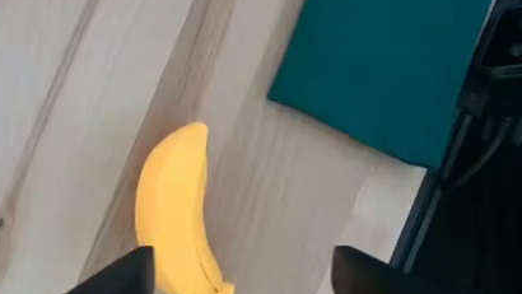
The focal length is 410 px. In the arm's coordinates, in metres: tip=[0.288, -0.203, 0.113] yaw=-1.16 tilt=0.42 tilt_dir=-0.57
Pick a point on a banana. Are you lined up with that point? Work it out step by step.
Banana: pixel (178, 215)
Going straight down, the gripper lands at: (163, 213)
Error right in the picture ≈ 0.007 m
Error up in the picture ≈ -0.001 m
Picture right, in the arm's axes = (cos(yaw), sin(yaw)) = (cos(-1.16), sin(-1.16)) = (0.399, -0.917)
Picture up, in the arm's axes = (-sin(yaw), cos(yaw)) = (0.917, 0.399)
Move = error right × picture right + error up × picture up = 0.007 × (0.399, -0.917) + (-0.001) × (0.917, 0.399) = (0.002, -0.007) m
New position = tip + move = (0.288, -0.203) + (0.002, -0.007) = (0.290, -0.210) m
Length of the move = √(0.002² + (-0.007)²) = 0.007 m
Lined up (within 0.02 m)? 0.007 < 0.02, so yes
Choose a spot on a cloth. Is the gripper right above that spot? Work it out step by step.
Cloth: pixel (385, 51)
Going straight down, the gripper lands at: (163, 213)
Error right in the picture ≈ 0.140 m
Error up in the picture ≈ 0.088 m
Picture right, in the arm's axes = (cos(yaw), sin(yaw)) = (cos(-1.16), sin(-1.16)) = (0.399, -0.917)
Picture up, in the arm's axes = (-sin(yaw), cos(yaw)) = (0.917, 0.399)
Move = error right × picture right + error up × picture up = 0.140 × (0.399, -0.917) + 0.088 × (0.917, 0.399) = (0.137, -0.093) m
New position = tip + move = (0.288, -0.203) + (0.137, -0.093) = (0.425, -0.296) m
Length of the move = √(0.137² + (-0.093)²) = 0.166 m
Lined up (within 0.02 m)? 0.166 ≥ 0.02, so no
